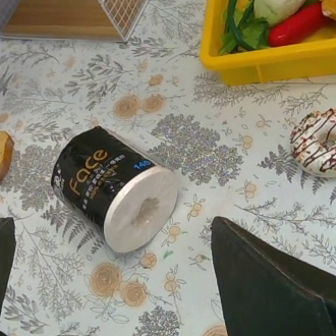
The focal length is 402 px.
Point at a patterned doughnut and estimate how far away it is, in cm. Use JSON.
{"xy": [329, 142], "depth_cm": 38.2}
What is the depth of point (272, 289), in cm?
9.2
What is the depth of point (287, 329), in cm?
8.4
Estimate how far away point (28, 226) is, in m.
0.55
